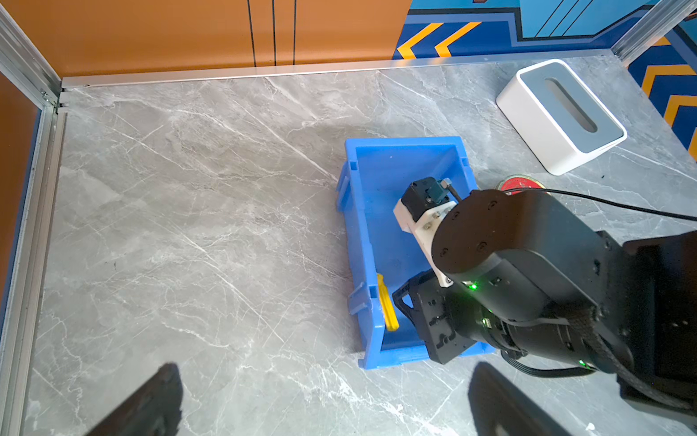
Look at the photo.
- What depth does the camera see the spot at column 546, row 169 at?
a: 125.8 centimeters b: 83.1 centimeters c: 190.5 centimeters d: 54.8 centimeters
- d: 54.8 centimeters
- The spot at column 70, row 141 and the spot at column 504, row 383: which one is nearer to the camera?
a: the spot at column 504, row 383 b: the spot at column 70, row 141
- a: the spot at column 504, row 383
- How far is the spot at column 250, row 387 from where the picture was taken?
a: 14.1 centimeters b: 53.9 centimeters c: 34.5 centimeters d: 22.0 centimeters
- c: 34.5 centimeters
